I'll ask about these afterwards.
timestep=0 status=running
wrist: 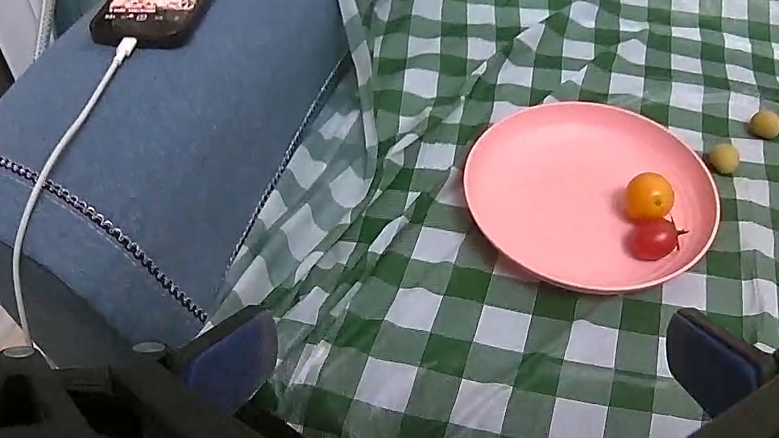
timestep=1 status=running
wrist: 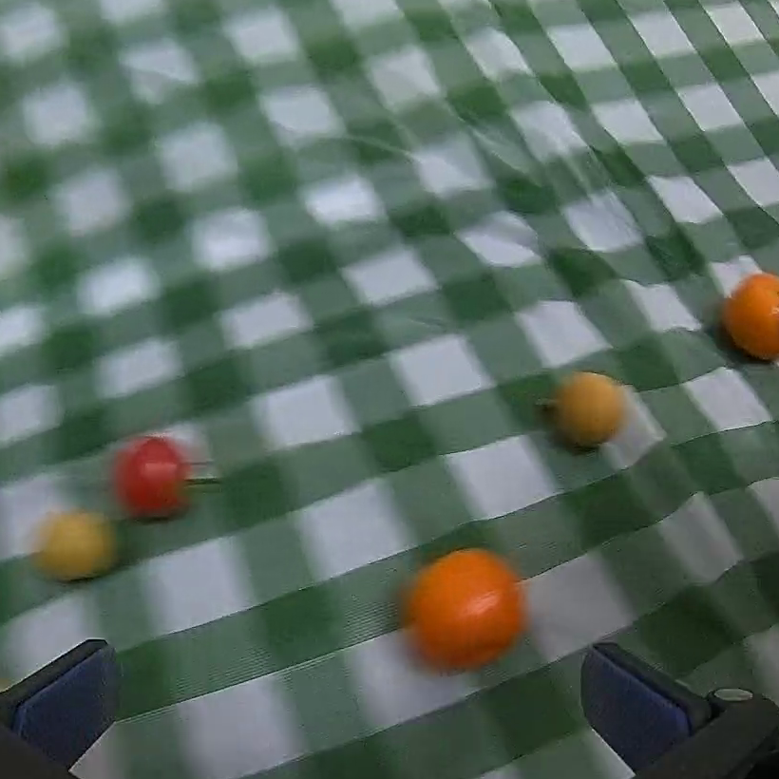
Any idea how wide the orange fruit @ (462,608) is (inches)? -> 1.5 inches
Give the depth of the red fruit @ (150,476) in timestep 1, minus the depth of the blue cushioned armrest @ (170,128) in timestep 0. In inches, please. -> -2.6 inches
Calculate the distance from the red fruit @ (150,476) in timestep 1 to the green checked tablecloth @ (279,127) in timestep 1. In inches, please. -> 8.2 inches
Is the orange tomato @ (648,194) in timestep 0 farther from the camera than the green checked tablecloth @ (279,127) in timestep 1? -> yes
